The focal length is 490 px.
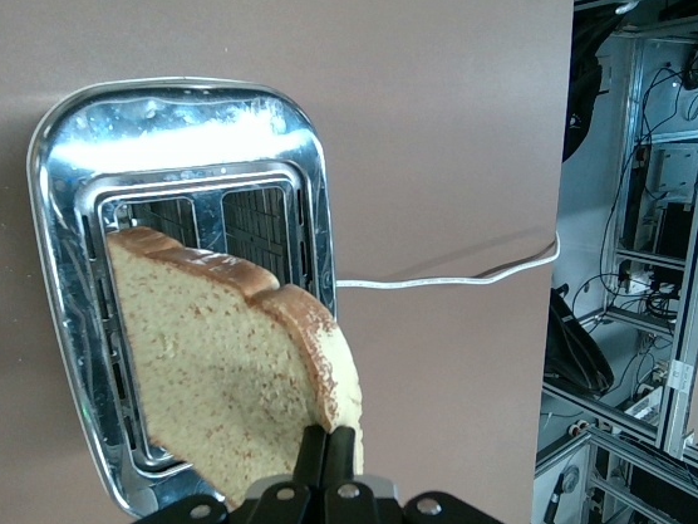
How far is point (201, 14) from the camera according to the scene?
1.315 ft

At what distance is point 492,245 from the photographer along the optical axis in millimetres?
654

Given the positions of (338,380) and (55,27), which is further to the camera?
(55,27)

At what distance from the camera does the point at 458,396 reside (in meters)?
0.684

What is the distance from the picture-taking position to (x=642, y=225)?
2.191 meters

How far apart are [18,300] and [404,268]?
380 mm

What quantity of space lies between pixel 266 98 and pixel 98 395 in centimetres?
17.6

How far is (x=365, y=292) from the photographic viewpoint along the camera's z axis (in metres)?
0.553

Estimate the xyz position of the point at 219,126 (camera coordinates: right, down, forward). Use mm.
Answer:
(-66, -69, 249)

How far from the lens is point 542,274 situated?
731 mm

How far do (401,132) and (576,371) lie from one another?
4.309 feet

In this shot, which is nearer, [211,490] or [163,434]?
[163,434]

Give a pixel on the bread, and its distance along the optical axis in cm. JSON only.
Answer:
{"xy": [226, 368], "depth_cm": 18.4}

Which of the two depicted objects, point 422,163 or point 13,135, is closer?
point 13,135

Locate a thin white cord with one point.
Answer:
(445,282)

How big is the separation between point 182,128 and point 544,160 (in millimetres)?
566

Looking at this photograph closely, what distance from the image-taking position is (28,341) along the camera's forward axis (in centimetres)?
38.1

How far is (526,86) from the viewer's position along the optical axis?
0.624 m

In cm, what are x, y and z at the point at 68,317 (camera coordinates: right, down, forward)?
(-13.3, 2.6, 23.1)
